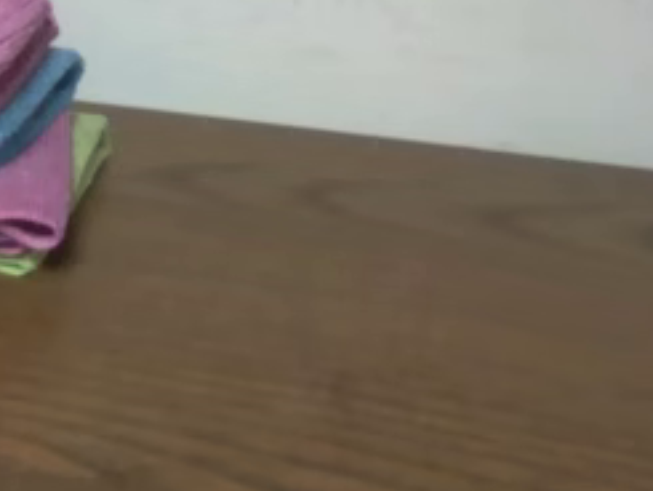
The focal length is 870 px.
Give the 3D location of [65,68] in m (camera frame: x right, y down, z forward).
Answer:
(-0.144, -0.099, 0.462)

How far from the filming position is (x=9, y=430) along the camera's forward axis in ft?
1.068

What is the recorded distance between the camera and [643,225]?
586 millimetres

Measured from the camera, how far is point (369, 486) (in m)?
0.343

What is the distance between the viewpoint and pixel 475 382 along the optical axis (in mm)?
414

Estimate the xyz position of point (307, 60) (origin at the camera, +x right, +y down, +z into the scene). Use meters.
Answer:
(-0.016, -0.133, 0.634)

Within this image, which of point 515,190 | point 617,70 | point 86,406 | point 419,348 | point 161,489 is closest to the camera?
point 161,489

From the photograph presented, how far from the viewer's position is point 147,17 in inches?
24.09

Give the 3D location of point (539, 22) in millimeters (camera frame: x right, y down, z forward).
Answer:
(140, -152, 634)

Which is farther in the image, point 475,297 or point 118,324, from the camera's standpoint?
point 475,297

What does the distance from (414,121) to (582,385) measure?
28.3cm

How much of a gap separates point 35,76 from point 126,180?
4.06 inches

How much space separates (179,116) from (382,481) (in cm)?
34.8

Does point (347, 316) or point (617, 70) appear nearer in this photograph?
point (347, 316)

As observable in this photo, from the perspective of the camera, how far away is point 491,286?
19.25 inches

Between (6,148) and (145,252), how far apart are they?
94 mm

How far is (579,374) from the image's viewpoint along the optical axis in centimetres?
43.7

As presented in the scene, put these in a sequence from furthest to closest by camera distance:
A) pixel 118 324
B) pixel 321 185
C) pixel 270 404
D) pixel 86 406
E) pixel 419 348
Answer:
pixel 321 185
pixel 419 348
pixel 118 324
pixel 270 404
pixel 86 406

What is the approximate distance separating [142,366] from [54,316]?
0.053 meters

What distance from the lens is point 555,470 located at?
0.374 m

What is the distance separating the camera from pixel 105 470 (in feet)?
1.049

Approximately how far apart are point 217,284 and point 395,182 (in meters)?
0.180

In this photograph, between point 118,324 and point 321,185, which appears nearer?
point 118,324
